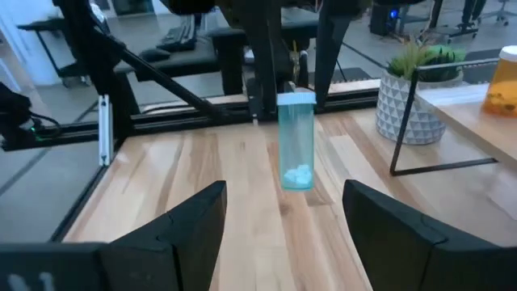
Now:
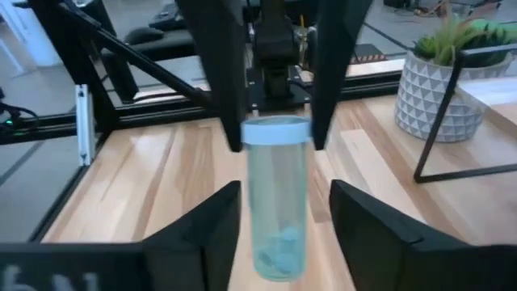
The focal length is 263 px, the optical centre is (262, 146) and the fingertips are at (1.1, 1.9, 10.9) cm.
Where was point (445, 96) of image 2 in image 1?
[408, 102]
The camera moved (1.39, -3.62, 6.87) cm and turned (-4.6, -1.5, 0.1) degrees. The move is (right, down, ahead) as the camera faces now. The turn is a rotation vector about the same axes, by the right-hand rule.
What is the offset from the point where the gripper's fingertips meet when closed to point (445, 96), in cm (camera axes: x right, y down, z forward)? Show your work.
Same point in image 1: (408, 102)
Lens distortion: small
Without the rotation = (408, 102) rotated by (4.6, 1.5, -0.1) degrees = (420, 79)
Parallax in x = 420 - 445 = -25 px
Pixels from centre = 420 - 262 = 158 px
Depth = (focal length * move right - pixels from centre * move ahead) / parallax = (263 * 1.39 - 158 * 6.87) / (-25) = (365.57 - 1085.46) / (-25) = -719.89 / (-25) = 28.8 cm
Right of the camera ~ 20.4 cm
Down from the camera ~ -5.6 cm
Offset = (right, down, depth) - fingertips = (20.4, -5.6, 28.8) - (1.1, 1.9, 10.9) = (19.3, -7.5, 17.9) cm
Is that point where the fingertips would close? no
